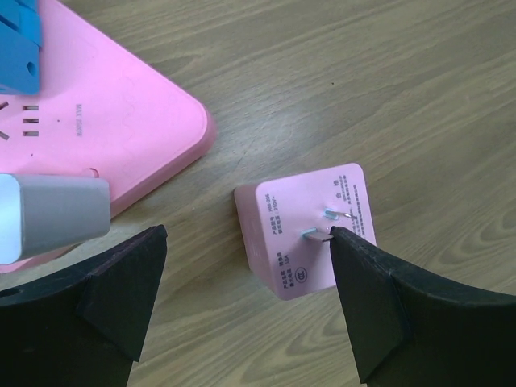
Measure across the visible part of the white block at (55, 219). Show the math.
Physical span ≈ 2.6 cm
Edge pixels: (55, 176), (55, 249)
Span in the image = 249 - 176 = 73 px
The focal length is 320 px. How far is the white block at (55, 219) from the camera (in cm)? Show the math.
Depth = focal length · physical span / span in the image = 320 · 2.6 / 73 = 11.4 cm
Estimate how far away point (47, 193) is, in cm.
10.7
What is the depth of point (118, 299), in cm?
10.2
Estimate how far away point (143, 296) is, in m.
0.124
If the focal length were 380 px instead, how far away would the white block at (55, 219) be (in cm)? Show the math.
Depth = focal length · physical span / span in the image = 380 · 2.6 / 73 = 13.5 cm
